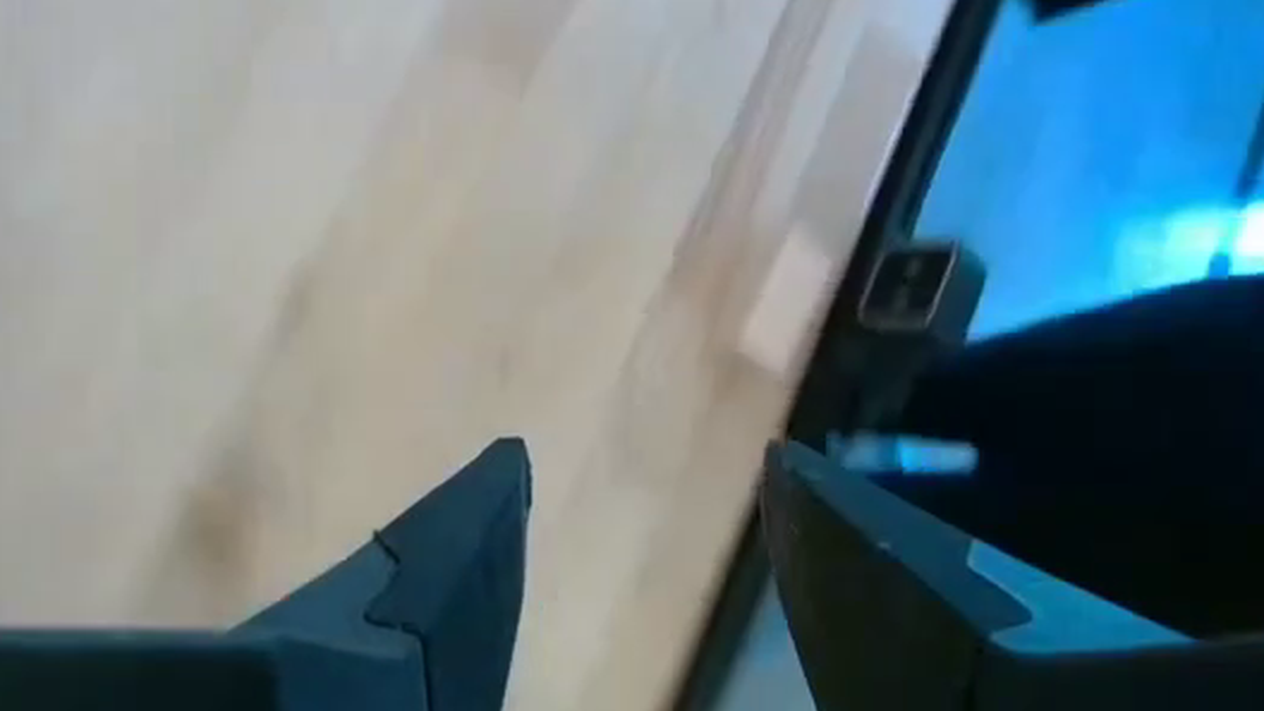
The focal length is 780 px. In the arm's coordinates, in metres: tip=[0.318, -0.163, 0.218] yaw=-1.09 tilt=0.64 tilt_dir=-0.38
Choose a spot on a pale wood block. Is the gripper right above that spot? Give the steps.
Pale wood block: at (779, 305)
Where the gripper would land: (313, 427)
Offset right in the image ≈ 0.226 m
Offset up in the image ≈ 0.058 m
Image right, in the arm's axes = (cos(yaw), sin(yaw)) = (cos(-1.09), sin(-1.09)) = (0.462, -0.887)
Image up, in the arm's axes = (-sin(yaw), cos(yaw)) = (0.887, 0.462)
Move = offset right · image right + offset up · image up = 0.226 · (0.462, -0.887) + 0.058 · (0.887, 0.462) = (0.156, -0.174) m
Goal = tip + move = (0.318, -0.163) + (0.156, -0.174) = (0.474, -0.337) m
Length of the move = √(0.156² + (-0.174)²) = 0.234 m
Lined up (within 0.02 m)? 0.234 ≥ 0.02, so no
